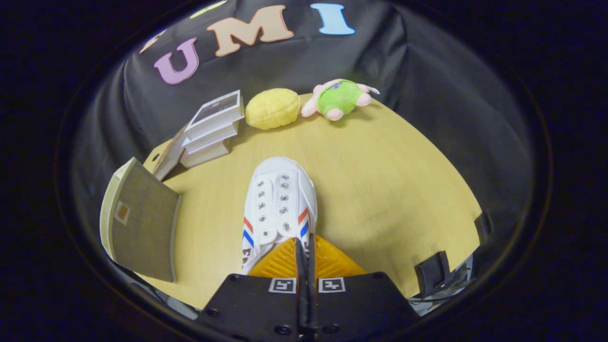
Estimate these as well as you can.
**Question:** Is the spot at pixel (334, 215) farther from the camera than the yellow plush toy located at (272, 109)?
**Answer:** nope

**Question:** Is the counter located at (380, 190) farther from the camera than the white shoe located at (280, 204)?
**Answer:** yep

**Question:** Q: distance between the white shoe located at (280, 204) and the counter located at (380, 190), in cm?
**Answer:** About 18.2 cm, straight-line.

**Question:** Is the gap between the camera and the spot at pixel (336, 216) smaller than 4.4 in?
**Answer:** nope

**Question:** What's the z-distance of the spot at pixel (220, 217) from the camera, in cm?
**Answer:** Depth: 26.3 cm.

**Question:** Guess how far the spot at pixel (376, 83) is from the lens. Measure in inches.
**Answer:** Estimated at 25.4 in.

